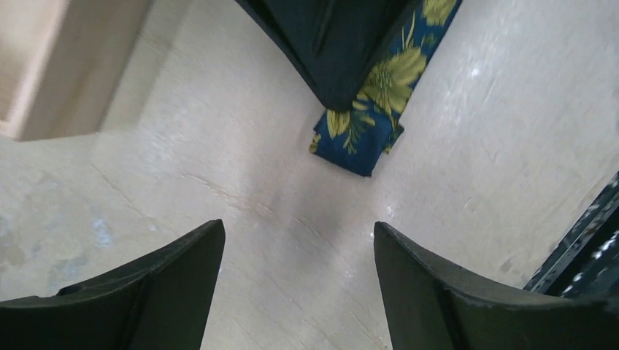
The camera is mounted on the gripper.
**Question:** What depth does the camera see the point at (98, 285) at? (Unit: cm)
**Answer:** 7.6 cm

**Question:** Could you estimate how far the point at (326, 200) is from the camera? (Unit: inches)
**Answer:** 7.4 in

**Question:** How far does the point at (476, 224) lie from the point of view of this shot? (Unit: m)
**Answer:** 0.189 m

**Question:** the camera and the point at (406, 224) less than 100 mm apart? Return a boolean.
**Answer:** false

